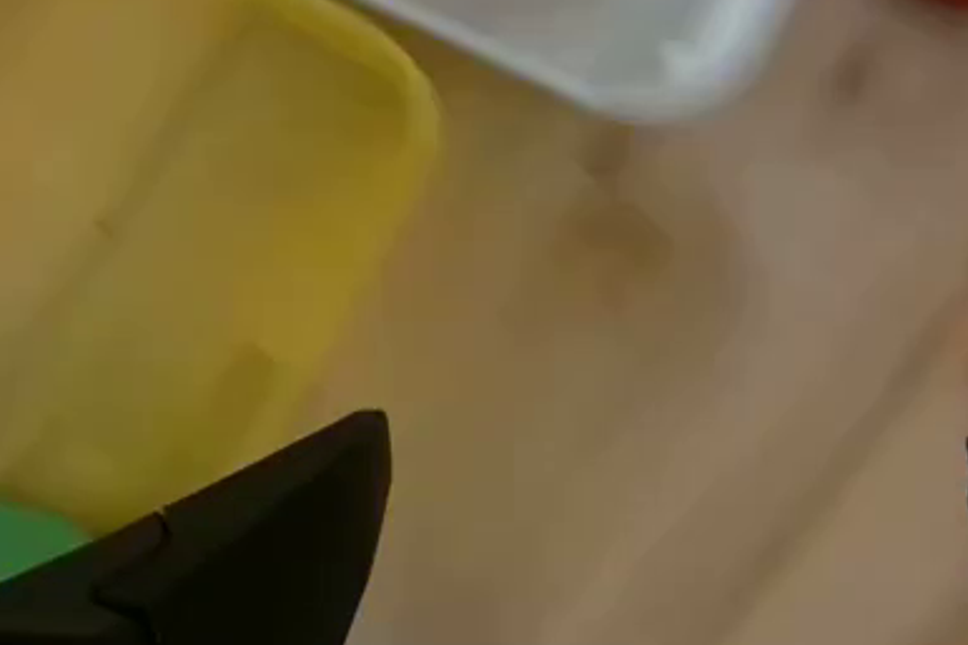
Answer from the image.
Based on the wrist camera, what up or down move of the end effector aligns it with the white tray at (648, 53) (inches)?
1.7 up

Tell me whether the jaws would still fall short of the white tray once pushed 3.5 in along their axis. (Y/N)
Y

